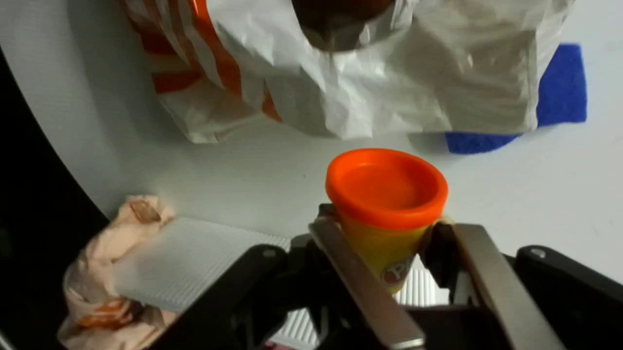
What is the distance between the camera and the yellow tub at (379, 245)?
That's 13.9cm.
Estimate the camera's range to the lid at (387, 187).
The lid at (387, 187) sits about 15.1cm away.
Say the depth of the spot at pixel (519, 204).
Roughly 36.7cm.
